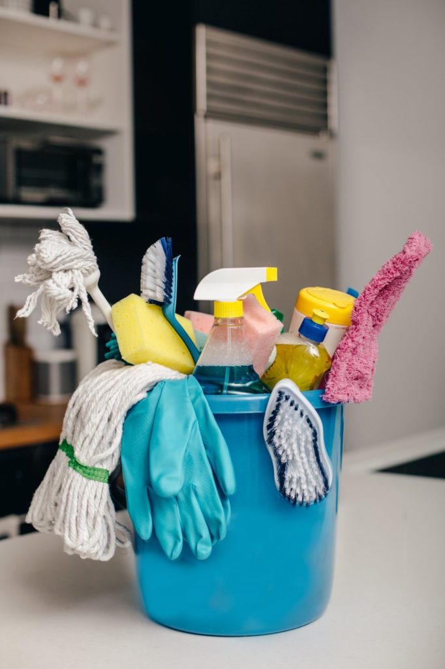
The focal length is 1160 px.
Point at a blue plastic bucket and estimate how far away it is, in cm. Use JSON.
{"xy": [254, 543], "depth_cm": 143.7}
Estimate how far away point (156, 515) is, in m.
1.416
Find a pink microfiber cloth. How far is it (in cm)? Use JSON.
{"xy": [370, 325], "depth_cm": 147.8}
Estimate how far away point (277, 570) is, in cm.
144.8
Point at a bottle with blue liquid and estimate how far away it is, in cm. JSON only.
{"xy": [229, 333], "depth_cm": 144.0}
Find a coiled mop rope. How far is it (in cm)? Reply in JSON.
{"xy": [91, 460], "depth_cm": 141.7}
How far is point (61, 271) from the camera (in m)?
1.440
